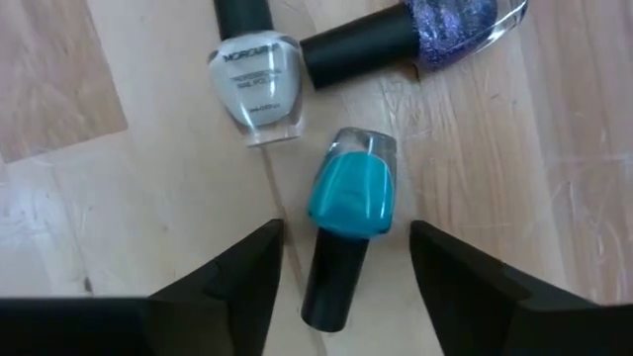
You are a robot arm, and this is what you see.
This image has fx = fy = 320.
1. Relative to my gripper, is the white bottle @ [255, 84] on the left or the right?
left
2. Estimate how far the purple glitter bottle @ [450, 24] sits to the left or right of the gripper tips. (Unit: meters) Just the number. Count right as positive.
0.025
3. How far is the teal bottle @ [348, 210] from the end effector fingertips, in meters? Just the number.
0.028
